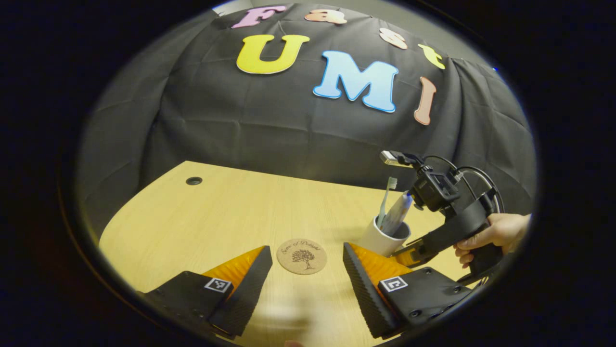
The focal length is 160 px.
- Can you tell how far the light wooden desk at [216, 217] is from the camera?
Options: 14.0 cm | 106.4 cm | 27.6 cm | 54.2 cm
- 27.6 cm
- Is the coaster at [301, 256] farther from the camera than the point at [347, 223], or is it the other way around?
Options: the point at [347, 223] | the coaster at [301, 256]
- the point at [347, 223]
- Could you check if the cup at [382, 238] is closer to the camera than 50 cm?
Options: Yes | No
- Yes
